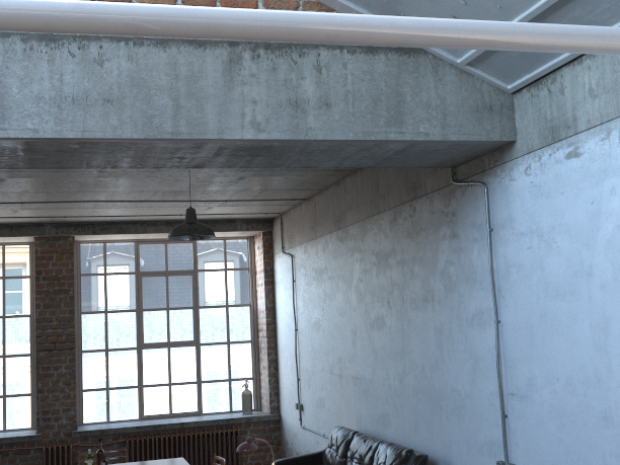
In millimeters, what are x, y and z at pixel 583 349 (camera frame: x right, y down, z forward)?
(1727, 736, 5645)

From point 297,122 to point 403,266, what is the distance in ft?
10.1

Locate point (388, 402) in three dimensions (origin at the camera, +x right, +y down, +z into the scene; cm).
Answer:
(81, 174, 923)

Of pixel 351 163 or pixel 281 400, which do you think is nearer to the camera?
pixel 351 163

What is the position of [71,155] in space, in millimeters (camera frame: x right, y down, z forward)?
(-1625, -527, 6178)

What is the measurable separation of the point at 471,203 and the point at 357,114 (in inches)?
60.8

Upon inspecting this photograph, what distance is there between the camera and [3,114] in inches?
218

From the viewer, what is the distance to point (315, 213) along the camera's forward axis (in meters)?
11.8

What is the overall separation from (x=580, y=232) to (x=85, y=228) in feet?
31.2

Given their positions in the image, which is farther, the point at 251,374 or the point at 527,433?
the point at 251,374

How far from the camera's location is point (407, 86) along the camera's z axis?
6.24 metres

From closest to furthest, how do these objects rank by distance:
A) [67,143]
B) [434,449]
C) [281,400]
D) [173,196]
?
1. [67,143]
2. [434,449]
3. [173,196]
4. [281,400]

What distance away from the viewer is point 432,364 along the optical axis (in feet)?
26.5

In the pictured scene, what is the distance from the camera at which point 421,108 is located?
6247mm

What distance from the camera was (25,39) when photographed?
562 cm

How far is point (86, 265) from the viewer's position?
14.5 metres

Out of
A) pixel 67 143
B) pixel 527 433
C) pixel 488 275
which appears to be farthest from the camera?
pixel 488 275

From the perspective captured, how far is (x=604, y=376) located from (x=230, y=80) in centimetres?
302

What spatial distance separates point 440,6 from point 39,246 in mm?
9385

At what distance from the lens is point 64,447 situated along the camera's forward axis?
43.1ft

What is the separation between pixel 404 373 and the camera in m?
8.76

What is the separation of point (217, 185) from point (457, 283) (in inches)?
165
